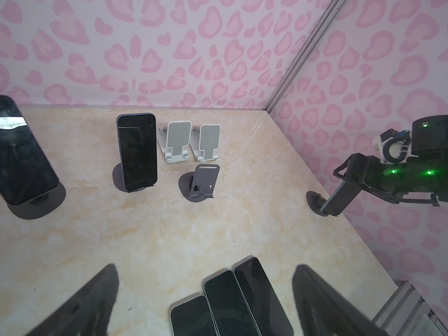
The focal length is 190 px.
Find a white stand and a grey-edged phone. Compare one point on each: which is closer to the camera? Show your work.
White stand: pixel (172, 135), depth ≈ 47.0 cm
Grey-edged phone: pixel (136, 126), depth ≈ 34.6 cm
Depths: 34.6 < 47.0
Closer: grey-edged phone
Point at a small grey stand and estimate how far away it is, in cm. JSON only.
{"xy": [196, 182], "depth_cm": 42.6}
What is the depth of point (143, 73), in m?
0.55
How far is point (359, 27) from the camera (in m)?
0.58
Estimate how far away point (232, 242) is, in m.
0.44
